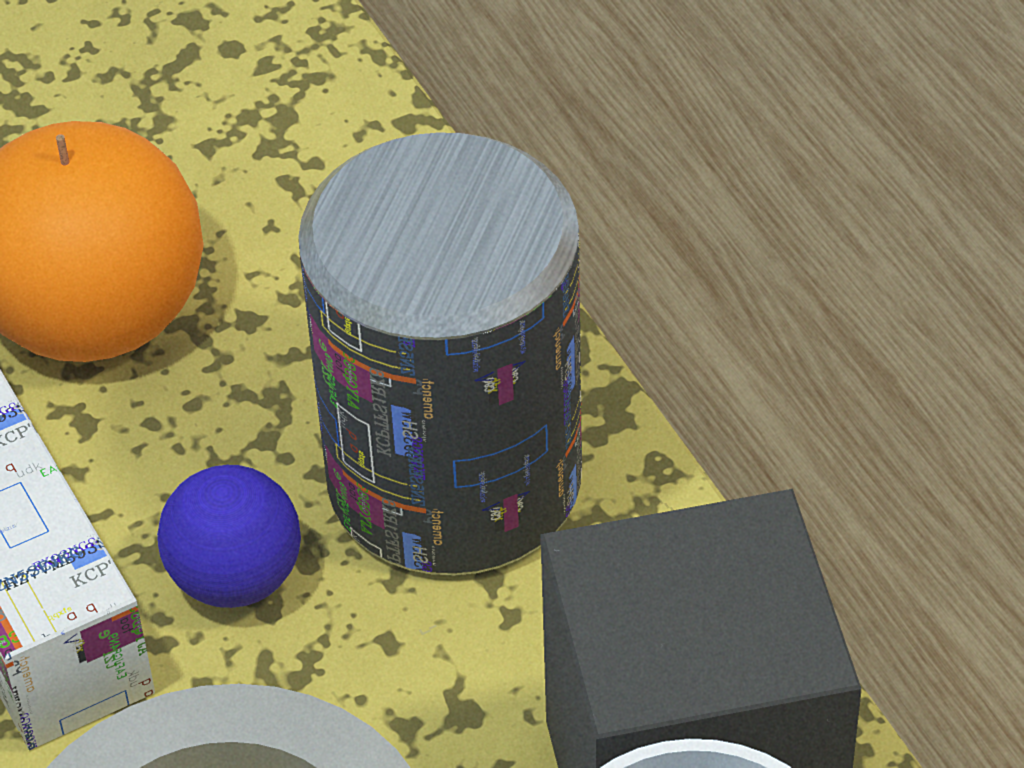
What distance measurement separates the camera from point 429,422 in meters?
0.794

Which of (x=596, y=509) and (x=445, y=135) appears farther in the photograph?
(x=596, y=509)

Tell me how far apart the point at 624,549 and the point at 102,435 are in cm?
20.6

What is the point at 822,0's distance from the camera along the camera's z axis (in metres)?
1.953

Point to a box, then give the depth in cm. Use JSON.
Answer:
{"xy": [695, 636], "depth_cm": 73.0}

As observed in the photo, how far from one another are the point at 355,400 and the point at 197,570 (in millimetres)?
67

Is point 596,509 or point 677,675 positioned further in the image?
point 596,509

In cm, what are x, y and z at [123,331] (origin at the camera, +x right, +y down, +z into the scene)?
(-11.3, -1.5, 87.4)

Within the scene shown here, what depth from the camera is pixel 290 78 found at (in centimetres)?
98.3

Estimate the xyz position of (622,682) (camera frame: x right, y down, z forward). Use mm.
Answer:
(27, 72, 722)

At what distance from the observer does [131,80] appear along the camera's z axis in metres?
0.984

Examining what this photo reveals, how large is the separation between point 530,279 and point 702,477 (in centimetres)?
12.2

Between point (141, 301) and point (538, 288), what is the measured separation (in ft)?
0.487

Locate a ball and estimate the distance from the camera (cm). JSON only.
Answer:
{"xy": [229, 536], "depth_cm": 81.6}

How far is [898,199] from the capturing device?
1836 millimetres

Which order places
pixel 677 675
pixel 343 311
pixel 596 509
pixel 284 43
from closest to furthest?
pixel 677 675 < pixel 343 311 < pixel 596 509 < pixel 284 43

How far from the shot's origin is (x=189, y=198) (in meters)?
0.885

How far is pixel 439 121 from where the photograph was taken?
96.8 cm

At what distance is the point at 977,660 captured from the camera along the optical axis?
1614 millimetres
